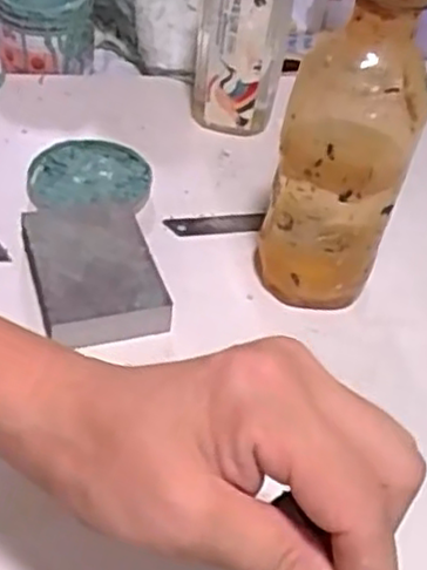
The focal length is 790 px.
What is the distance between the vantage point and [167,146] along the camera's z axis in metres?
0.60

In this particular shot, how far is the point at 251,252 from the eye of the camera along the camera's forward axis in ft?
1.70

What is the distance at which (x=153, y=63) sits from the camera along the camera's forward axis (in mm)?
660

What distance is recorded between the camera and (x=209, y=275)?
1.706ft

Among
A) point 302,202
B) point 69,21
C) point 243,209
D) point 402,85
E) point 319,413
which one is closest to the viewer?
point 319,413

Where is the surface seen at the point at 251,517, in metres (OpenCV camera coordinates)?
(0.011, 0.065, 0.229)

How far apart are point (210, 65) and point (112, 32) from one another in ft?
0.59

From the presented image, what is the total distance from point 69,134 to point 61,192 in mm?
75

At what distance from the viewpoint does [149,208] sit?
54.3 cm

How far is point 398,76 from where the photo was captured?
1.256 ft

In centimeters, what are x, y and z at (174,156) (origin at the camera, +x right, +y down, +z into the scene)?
(-3.0, -9.7, 59.1)

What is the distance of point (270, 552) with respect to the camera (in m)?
0.23

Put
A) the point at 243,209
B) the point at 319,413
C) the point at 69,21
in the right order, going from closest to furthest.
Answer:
the point at 319,413, the point at 243,209, the point at 69,21

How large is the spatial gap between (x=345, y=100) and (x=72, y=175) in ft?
0.73

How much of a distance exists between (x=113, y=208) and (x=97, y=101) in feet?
0.53

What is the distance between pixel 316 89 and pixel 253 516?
0.24m

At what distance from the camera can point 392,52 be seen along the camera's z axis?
37.7 cm

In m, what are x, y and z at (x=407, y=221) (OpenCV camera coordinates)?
(0.138, -0.046, 0.563)

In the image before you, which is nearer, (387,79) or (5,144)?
(387,79)

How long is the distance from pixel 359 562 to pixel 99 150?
0.40 meters

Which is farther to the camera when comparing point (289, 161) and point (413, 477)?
point (289, 161)

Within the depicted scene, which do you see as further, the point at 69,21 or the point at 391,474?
the point at 69,21

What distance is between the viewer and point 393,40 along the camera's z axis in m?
0.38
